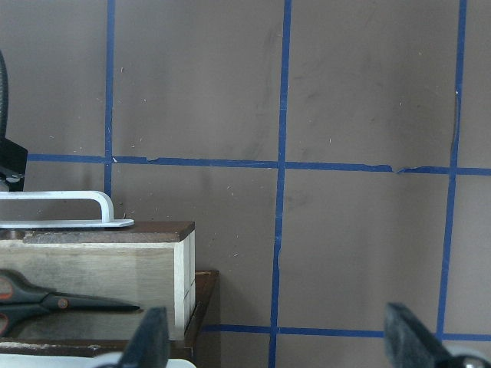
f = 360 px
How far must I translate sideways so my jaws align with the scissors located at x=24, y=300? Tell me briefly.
0.227 meters left.
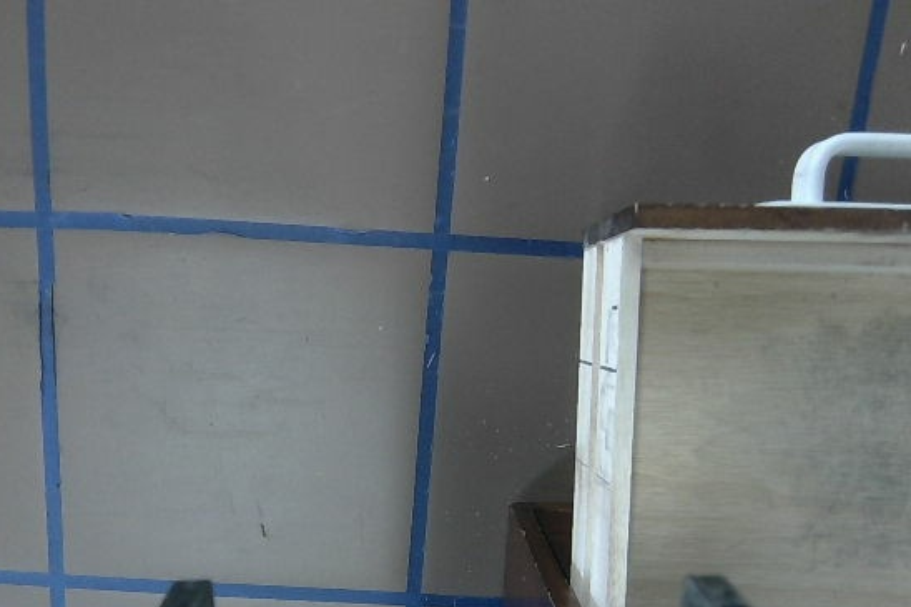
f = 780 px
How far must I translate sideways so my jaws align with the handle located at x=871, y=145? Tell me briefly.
0.187 meters right.
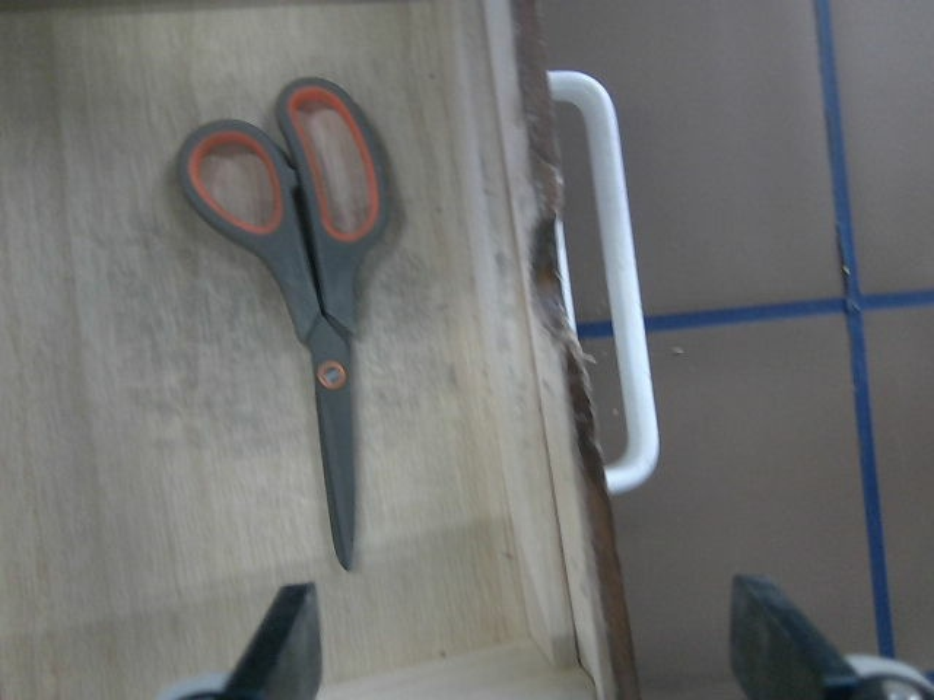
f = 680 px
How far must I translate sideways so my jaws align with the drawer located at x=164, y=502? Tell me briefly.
0.132 meters left.
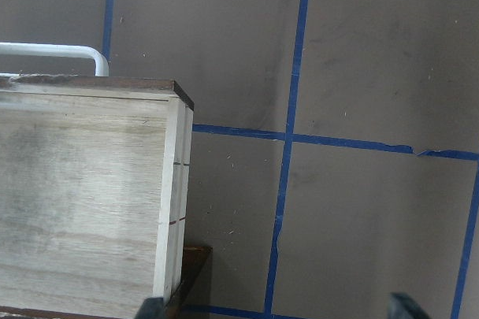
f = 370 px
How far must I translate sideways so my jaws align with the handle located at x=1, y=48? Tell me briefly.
0.239 meters left.
